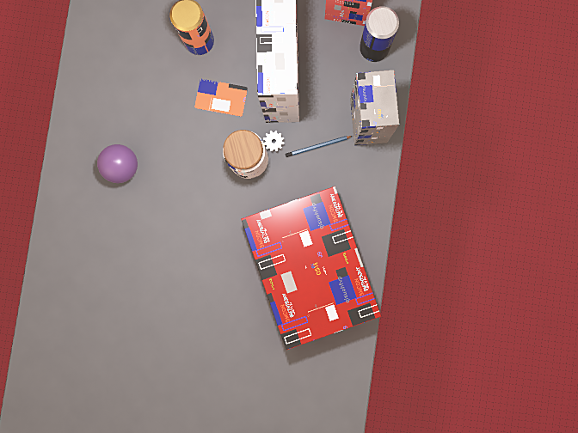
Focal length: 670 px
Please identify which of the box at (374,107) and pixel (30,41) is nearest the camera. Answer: box at (374,107)
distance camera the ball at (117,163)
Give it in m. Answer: 1.127
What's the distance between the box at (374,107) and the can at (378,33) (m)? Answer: 0.129
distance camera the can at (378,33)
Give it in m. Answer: 1.059
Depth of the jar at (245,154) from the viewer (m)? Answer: 1.073
